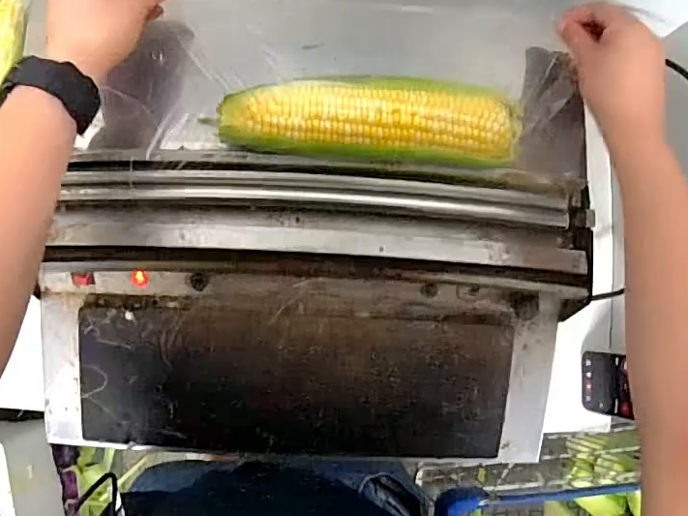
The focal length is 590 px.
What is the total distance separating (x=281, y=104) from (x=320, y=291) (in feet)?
0.554

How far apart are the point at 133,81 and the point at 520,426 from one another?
47.2cm

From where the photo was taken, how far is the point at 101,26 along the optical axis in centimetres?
34.5

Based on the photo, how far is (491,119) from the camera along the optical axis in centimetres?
42.3

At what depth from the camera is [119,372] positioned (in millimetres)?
481

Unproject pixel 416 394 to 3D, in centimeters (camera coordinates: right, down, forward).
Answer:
(6.6, 12.0, 51.6)

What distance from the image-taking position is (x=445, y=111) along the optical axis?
42.0 centimetres

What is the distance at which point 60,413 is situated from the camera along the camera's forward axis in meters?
0.488

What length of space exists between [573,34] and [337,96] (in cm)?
20.0

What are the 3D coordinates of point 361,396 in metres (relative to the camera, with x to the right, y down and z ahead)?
(0.016, 0.120, 0.510)

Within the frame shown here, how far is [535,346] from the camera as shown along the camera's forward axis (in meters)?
0.528

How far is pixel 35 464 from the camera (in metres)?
1.160

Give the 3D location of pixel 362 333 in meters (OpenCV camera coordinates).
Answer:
(0.016, 0.065, 0.512)

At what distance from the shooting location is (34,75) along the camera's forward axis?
32.6cm

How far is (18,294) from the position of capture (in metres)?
0.299

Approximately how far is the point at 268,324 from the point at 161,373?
0.334ft
